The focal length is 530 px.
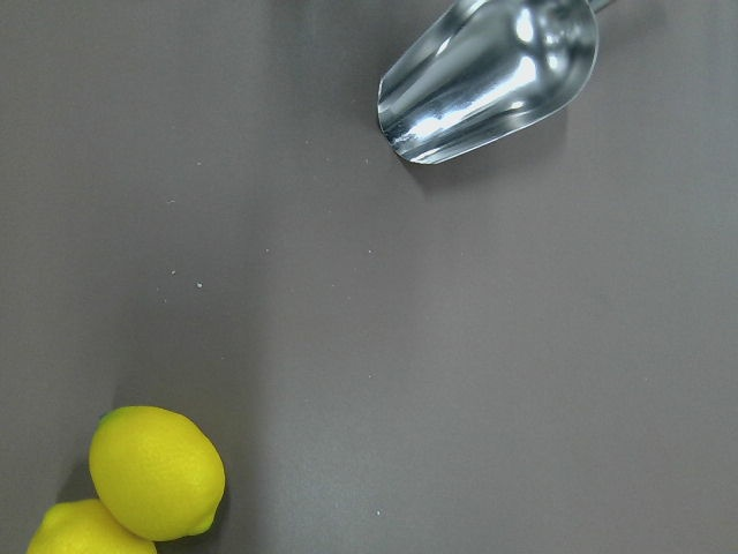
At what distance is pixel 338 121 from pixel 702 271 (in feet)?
0.93

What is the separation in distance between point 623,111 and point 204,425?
368 mm

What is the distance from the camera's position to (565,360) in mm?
379

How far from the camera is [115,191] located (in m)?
0.36

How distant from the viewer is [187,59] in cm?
36.5

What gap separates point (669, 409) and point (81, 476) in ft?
1.35

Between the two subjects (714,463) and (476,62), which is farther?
(714,463)

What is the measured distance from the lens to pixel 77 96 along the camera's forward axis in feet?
1.18

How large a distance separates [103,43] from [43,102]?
5.7 cm

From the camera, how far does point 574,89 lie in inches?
13.51

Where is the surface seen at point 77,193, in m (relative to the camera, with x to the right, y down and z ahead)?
(-0.198, -0.055, 0.360)

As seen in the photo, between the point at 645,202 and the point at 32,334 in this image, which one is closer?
the point at 32,334

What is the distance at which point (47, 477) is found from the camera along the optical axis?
355mm

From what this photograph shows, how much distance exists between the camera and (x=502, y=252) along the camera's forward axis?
37.7 cm

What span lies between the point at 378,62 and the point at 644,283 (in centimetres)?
24.6

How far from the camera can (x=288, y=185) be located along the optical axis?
368 mm

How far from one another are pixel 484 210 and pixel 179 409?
0.824ft

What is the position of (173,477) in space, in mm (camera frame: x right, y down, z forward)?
(-113, 116, 306)

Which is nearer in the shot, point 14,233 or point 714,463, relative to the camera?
point 14,233

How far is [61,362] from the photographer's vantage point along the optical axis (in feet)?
1.17

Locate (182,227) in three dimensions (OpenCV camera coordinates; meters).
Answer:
(-0.128, -0.032, 0.364)
